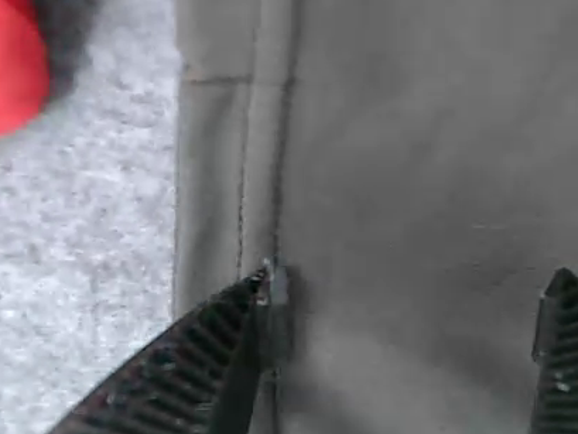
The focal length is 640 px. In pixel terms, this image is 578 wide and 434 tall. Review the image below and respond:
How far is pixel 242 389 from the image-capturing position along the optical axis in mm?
106

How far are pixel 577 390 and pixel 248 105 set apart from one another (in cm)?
7.3

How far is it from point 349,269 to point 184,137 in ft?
0.14

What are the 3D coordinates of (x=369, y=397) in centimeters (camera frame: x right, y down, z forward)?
(1.7, 3.8, 13.9)

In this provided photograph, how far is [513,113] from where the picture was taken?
0.390 ft

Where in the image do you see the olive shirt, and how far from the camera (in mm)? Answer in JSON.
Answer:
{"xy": [488, 60], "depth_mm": 115}

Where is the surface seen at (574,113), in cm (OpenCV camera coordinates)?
(5.4, -1.9, 11.8)

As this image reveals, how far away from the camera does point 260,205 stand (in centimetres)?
12.4

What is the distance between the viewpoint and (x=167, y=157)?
126mm

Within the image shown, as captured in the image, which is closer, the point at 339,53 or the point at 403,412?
the point at 339,53

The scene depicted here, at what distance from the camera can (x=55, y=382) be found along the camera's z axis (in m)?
0.15

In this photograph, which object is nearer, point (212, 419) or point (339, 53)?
point (212, 419)

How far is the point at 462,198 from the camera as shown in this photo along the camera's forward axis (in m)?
0.12

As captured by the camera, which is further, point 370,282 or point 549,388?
point 370,282

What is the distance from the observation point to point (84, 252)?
0.14m

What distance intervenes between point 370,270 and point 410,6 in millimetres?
52

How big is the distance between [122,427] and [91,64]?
6.7 cm

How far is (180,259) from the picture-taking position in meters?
0.13
